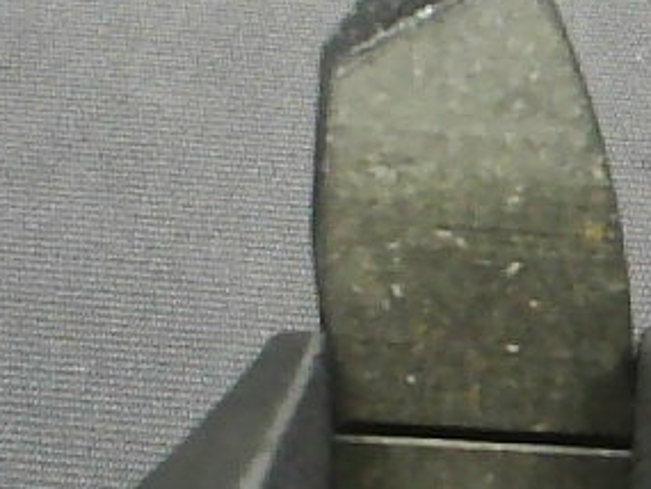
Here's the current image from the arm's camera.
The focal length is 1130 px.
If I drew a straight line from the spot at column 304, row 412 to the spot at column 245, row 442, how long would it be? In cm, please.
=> Estimated: 1 centimetre.
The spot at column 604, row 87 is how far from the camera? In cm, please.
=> Depth: 35 centimetres.
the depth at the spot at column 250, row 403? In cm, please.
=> Roughly 10 centimetres from the viewpoint.
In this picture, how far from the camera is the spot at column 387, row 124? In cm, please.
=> Estimated at 12 centimetres.
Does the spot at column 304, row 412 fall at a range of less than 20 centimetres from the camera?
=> yes
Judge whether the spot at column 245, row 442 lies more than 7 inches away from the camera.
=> no
